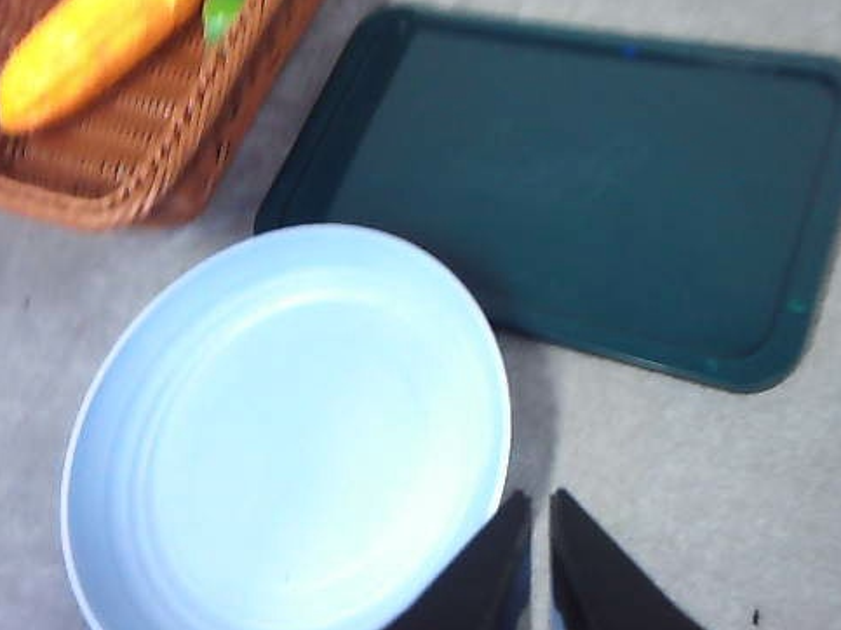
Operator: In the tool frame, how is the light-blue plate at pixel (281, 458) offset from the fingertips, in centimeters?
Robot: 11.3 centimeters left, 10.8 centimeters down and 19.7 centimeters forward
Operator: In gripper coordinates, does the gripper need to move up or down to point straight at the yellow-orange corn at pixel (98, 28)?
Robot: Up
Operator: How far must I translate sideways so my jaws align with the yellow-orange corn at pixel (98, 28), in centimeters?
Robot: 23.0 centimeters left
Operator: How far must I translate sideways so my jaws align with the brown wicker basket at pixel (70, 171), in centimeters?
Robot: 25.6 centimeters left
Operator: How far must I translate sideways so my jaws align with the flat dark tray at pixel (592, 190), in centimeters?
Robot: 2.6 centimeters right
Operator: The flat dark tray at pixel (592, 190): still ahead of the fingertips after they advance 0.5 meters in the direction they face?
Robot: No
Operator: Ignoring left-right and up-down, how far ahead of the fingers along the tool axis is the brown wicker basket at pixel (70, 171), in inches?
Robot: 13.1 inches
